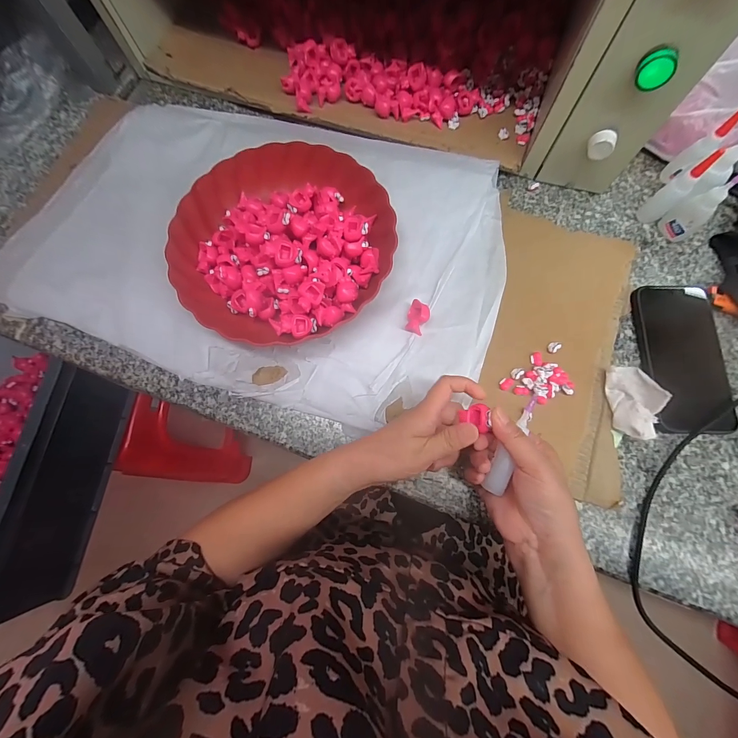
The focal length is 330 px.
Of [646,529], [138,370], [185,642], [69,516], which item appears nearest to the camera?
[185,642]

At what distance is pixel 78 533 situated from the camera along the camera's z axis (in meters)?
0.546

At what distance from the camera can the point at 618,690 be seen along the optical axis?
24.1 cm

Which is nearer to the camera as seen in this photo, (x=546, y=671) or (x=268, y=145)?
(x=546, y=671)

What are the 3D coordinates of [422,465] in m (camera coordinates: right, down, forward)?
(0.045, 0.080, 0.270)

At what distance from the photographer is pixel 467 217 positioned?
38.9 centimetres

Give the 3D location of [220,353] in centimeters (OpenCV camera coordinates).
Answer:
(-16.4, -1.7, 36.1)

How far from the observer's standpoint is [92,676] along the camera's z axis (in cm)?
14.1

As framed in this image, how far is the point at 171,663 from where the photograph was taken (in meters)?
0.182

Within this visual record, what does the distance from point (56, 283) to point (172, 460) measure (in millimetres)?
496

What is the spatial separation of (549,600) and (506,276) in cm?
31.5

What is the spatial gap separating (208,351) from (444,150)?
387 millimetres

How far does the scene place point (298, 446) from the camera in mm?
349

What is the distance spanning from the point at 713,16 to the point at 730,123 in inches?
6.55

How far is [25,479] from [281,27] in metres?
0.717

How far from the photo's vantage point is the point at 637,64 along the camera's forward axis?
289mm

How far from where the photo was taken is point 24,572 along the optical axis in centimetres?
47.0

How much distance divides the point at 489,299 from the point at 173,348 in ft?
1.187

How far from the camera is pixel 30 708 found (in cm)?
12.7

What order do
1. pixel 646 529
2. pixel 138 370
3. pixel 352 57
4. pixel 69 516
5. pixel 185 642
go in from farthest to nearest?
1. pixel 69 516
2. pixel 352 57
3. pixel 138 370
4. pixel 646 529
5. pixel 185 642

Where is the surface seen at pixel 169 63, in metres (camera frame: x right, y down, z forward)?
(-0.283, -0.433, 0.463)

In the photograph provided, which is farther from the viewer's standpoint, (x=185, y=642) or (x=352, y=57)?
(x=352, y=57)

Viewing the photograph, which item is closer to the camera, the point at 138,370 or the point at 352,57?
the point at 138,370
